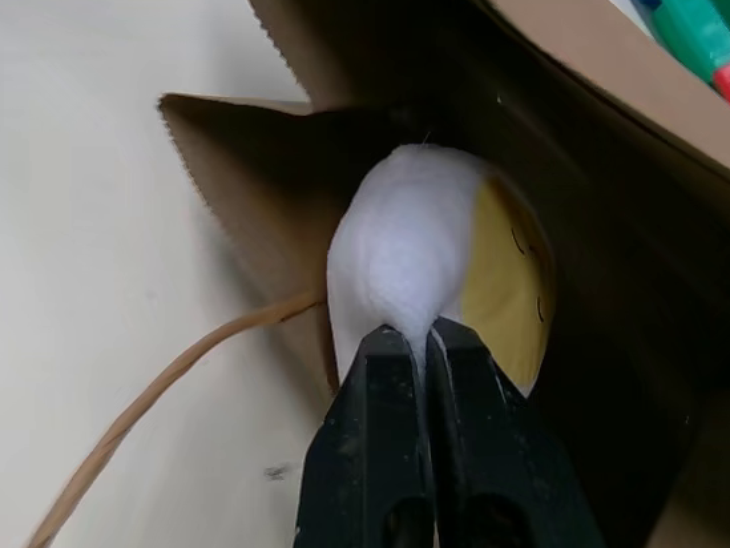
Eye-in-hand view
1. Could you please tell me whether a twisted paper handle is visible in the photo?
Yes, a brown twisted handle is visible on the left side.
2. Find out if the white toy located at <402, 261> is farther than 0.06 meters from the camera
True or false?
true
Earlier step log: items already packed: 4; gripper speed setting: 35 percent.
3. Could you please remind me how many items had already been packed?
4 items
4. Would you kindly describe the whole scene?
A black gripper is pinching a soft white and yellow plush item at the opening of a brown paper bag. The bag rests on a pale surface, and part of a green and red object shows in the top right corner.
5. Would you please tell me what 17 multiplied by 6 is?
It is 102.
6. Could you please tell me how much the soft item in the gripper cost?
I'm sorry, but the photo can't show what it cost.
